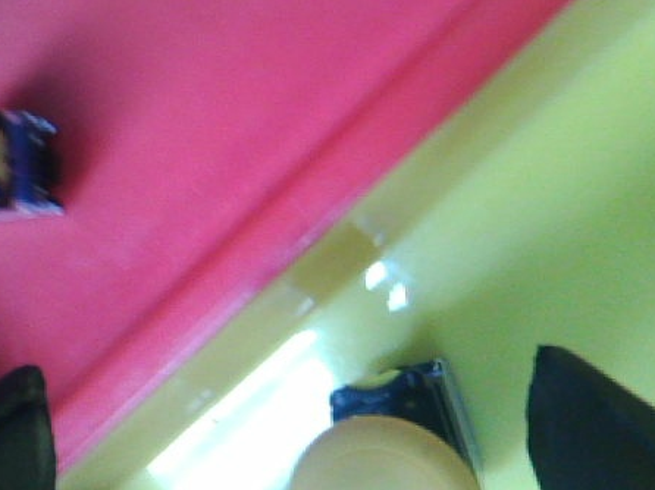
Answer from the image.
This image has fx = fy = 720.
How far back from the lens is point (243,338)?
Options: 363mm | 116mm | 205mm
205mm
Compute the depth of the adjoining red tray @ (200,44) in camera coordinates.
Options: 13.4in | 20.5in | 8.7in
8.7in
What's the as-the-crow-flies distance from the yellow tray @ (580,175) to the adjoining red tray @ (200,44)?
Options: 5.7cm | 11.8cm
11.8cm
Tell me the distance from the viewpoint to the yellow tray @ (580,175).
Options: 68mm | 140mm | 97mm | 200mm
200mm
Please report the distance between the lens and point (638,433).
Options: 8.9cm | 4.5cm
8.9cm
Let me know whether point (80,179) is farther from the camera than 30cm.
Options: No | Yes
No
